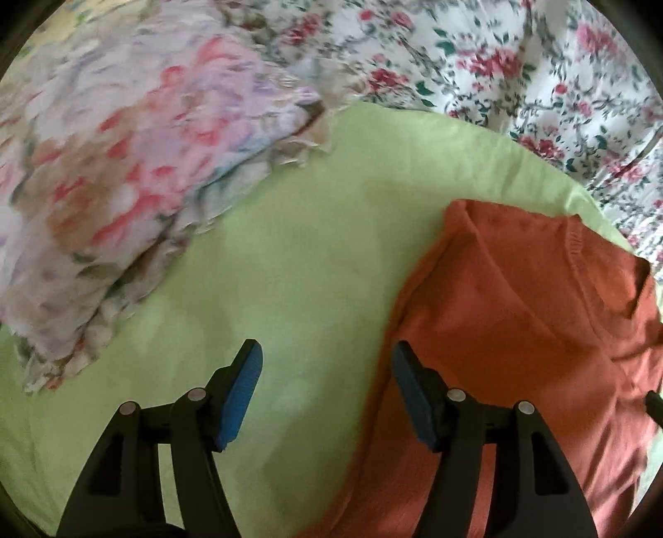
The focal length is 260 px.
I need to know: is point x=307, y=119 over 40 cm from the camera?
A. Yes
B. No
Answer:
B. No
Quick check: how far is point x=492, y=414 from point x=414, y=82?
A. 45 cm
B. 15 cm
C. 77 cm
D. 26 cm
Answer:
D. 26 cm
From this vantage point, how far off is point x=502, y=121?
A. 17 cm
B. 11 cm
Answer:
A. 17 cm
What's the range from the camera to point x=289, y=432?
A. 13 cm
B. 5 cm
C. 3 cm
D. 8 cm
Answer:
A. 13 cm
